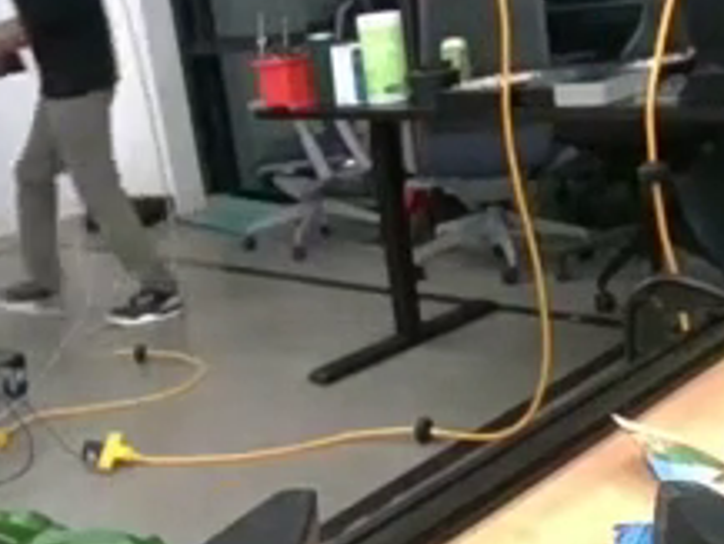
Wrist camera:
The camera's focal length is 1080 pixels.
Looking through the camera, the spot at <395, 322> is about 356cm away.
The 3D distance between the spot at <238, 348> and the spot at <662, 372> comes to 308cm.
The spot at <285, 418> sits 300cm from the camera.
Of the spot at <298, 355> and the spot at <358, 255>, the one sitting further away is the spot at <358, 255>.
The distance from the camera to the spot at <662, 372> is 63cm.
